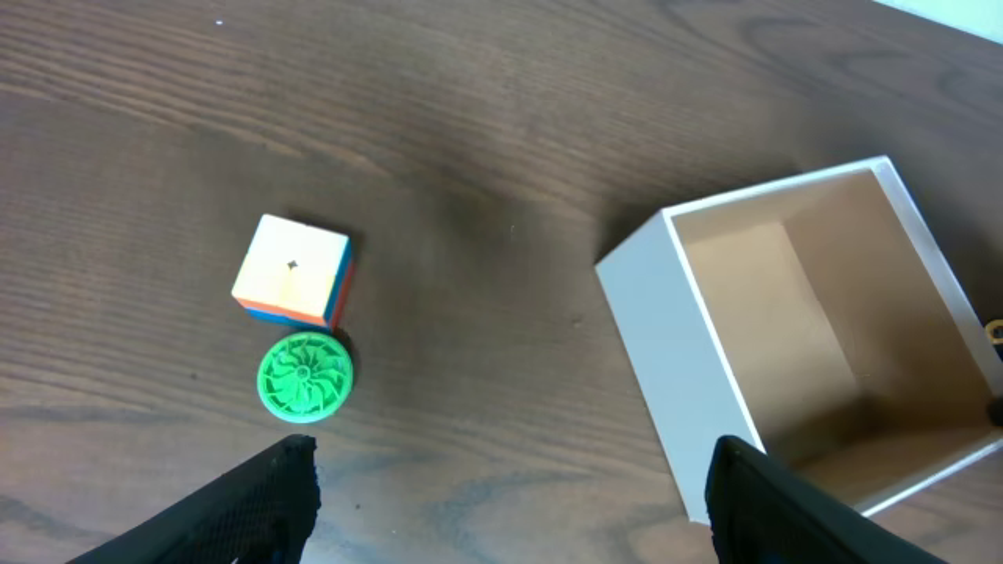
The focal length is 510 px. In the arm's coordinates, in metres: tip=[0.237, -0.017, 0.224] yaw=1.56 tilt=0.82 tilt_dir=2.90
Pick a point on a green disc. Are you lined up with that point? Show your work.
Green disc: at (304, 370)
Spot straight below the gripper: (410, 458)
Error right in the picture: about -0.065 m
Error up in the picture: about 0.046 m
Picture right, in the arm's axes = (cos(yaw), sin(yaw)) = (cos(1.56), sin(1.56)) = (0.011, 1.000)
Picture up, in the arm's axes = (-sin(yaw), cos(yaw)) = (-1.000, 0.011)
Move = error right * picture right + error up * picture up = -0.065 * (0.011, 1.000) + 0.046 * (-1.000, 0.011) = (-0.047, -0.064) m
New position = tip + move = (0.237, -0.017) + (-0.047, -0.064) = (0.190, -0.081) m
Distance to move = sqrt((-0.047)^2 + (-0.064)^2) = 0.079 m
Lined up (within 0.02 m)? 0.079 >= 0.02, so no
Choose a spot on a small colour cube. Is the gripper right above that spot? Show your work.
Small colour cube: at (290, 284)
Spot straight below the gripper: (410, 458)
Error right in the picture: about -0.075 m
Error up in the picture: about 0.088 m
Picture right, in the arm's axes = (cos(yaw), sin(yaw)) = (cos(1.56), sin(1.56)) = (0.011, 1.000)
Picture up, in the arm's axes = (-sin(yaw), cos(yaw)) = (-1.000, 0.011)
Move = error right * picture right + error up * picture up = -0.075 * (0.011, 1.000) + 0.088 * (-1.000, 0.011) = (-0.089, -0.074) m
New position = tip + move = (0.237, -0.017) + (-0.089, -0.074) = (0.148, -0.091) m
Distance to move = sqrt((-0.089)^2 + (-0.074)^2) = 0.116 m
Lined up (within 0.02 m)? 0.116 >= 0.02, so no
